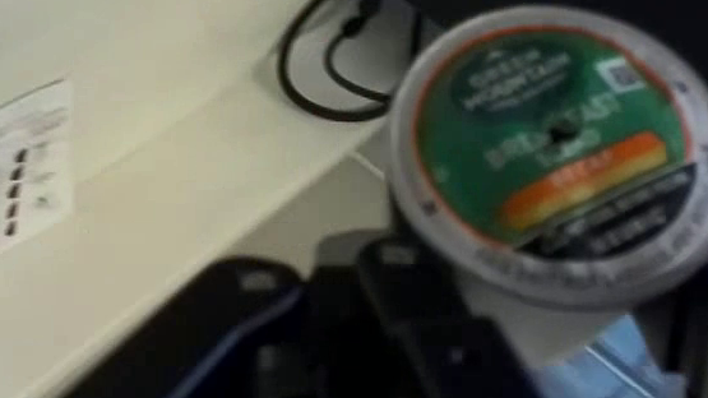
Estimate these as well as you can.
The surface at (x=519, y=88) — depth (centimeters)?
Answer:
13.4 centimeters.
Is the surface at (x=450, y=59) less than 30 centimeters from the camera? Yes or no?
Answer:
Yes.
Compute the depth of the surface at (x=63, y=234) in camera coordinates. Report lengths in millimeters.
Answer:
656 millimeters.
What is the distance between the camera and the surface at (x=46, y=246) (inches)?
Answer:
25.5 inches.
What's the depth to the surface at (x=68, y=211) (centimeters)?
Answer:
66.1 centimeters.
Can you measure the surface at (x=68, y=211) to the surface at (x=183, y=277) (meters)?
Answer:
0.093 meters.
